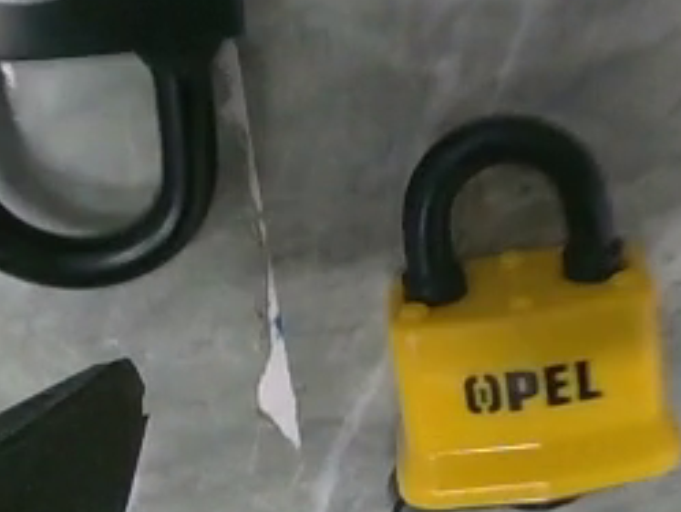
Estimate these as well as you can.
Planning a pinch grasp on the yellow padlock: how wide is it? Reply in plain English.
Probably around 4.3 cm.
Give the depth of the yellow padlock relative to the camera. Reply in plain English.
That's 17.2 cm.
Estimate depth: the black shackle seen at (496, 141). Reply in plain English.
The black shackle seen at (496, 141) sits about 16.7 cm away.
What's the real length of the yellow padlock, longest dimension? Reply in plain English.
It measures roughly 6.3 cm.
